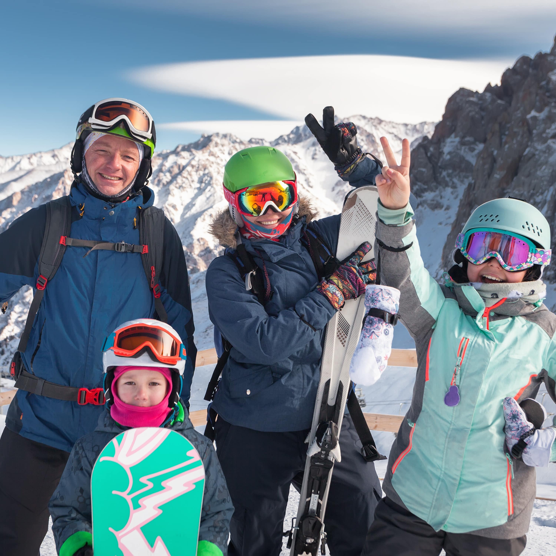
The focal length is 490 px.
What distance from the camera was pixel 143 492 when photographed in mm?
1926

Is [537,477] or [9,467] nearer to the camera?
[9,467]

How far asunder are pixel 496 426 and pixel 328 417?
2.68 ft

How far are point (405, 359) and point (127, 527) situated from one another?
455 cm

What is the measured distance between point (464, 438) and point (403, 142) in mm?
1308

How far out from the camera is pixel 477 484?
2.12m

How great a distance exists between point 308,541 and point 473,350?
1.29 meters

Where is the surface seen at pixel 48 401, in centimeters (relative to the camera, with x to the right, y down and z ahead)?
(-122, 66, 258)

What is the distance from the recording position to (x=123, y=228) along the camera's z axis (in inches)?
109

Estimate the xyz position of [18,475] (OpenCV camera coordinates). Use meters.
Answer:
(-1.35, 1.03, 2.52)

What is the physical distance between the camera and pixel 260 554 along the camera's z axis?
2.49 m

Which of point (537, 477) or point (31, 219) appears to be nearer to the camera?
point (31, 219)

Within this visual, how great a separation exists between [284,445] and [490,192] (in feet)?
182

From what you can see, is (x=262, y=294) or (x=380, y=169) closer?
(x=262, y=294)

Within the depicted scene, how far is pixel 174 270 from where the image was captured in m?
2.87

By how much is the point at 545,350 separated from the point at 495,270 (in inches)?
16.1

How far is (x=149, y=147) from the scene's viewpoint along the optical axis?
2924 millimetres

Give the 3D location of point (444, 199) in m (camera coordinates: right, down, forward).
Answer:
(25.69, -12.14, 74.75)

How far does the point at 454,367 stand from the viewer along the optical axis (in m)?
2.20

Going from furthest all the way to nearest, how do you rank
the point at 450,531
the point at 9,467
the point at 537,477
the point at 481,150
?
the point at 481,150, the point at 537,477, the point at 9,467, the point at 450,531

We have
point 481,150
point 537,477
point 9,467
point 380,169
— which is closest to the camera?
point 9,467

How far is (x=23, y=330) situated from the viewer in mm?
2678

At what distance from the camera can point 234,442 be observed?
2510mm
